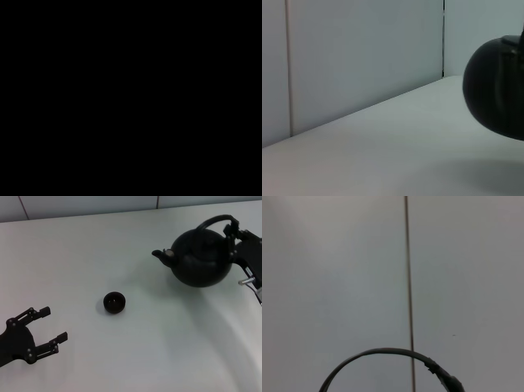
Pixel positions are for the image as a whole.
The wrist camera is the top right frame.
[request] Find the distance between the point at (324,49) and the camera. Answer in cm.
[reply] roughly 68 centimeters
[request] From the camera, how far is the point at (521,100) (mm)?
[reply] roughly 403 millimeters
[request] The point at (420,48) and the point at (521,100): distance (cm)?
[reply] roughly 49 centimeters
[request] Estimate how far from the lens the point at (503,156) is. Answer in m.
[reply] roughly 0.56 meters
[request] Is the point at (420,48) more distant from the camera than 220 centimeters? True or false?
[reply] false
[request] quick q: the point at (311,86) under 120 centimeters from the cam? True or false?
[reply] true
